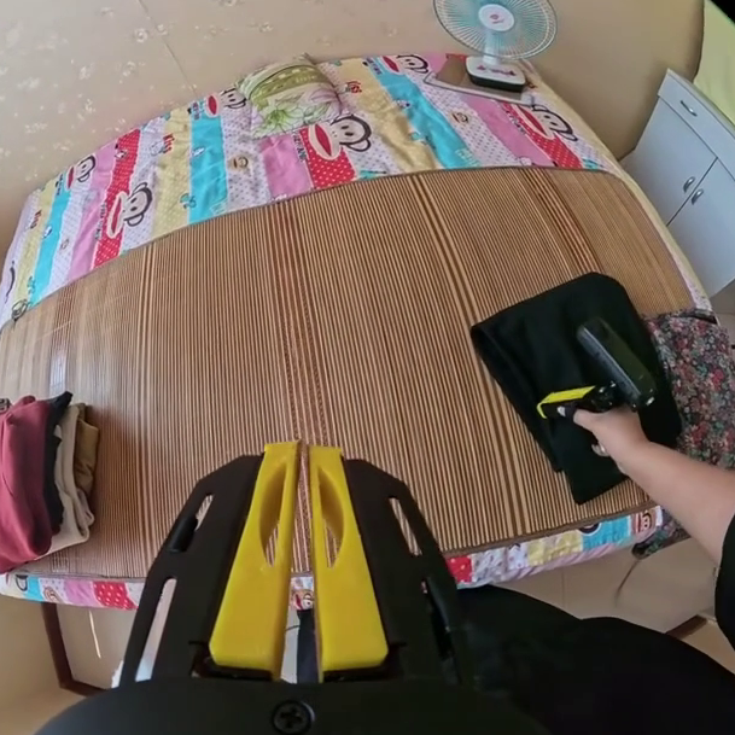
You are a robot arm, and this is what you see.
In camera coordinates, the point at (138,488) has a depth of sixty-two centimetres.
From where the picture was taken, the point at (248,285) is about seventy-nine centimetres away.
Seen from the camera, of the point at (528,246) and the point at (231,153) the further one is the point at (231,153).
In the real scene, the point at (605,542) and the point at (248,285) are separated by ninety-eight centimetres, point to point.
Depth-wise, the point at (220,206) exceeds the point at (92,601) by forty-one centimetres.
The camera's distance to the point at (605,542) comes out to fifty-four centimetres.
